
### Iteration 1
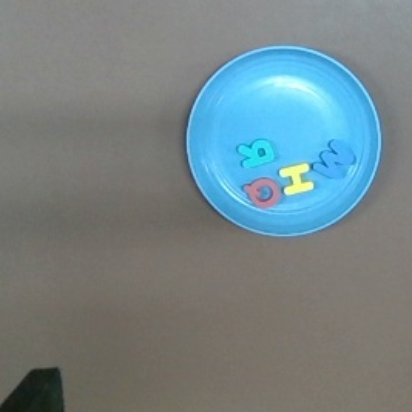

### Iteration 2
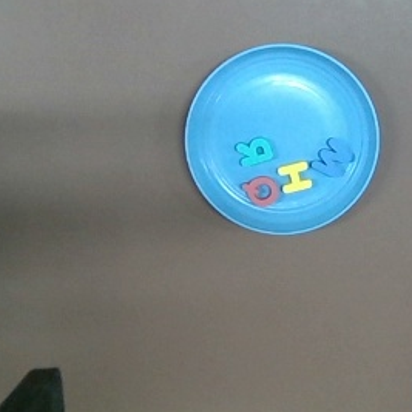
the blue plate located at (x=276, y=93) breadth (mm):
200
